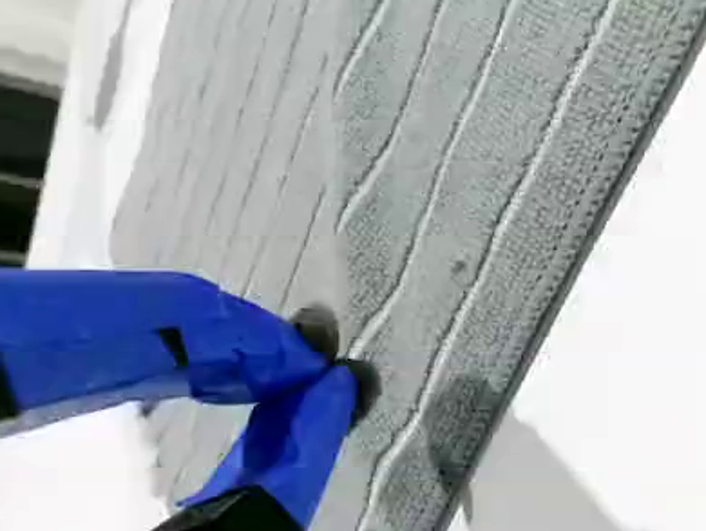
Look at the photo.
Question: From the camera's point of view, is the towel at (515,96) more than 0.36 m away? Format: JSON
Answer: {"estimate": false}

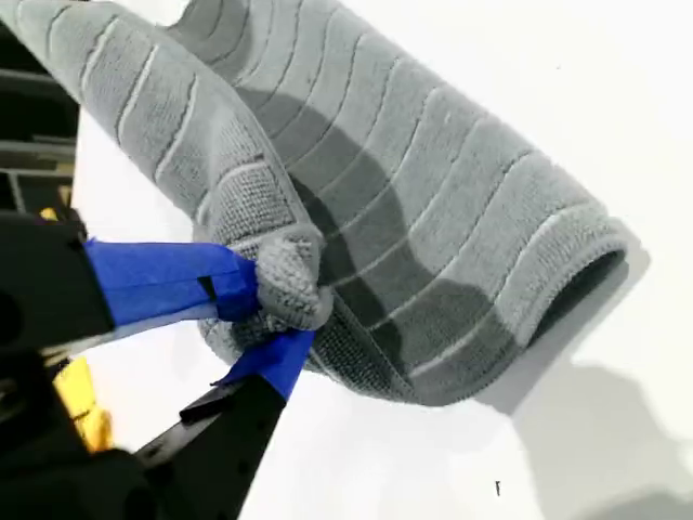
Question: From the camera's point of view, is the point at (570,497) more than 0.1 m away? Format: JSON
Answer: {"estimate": true}

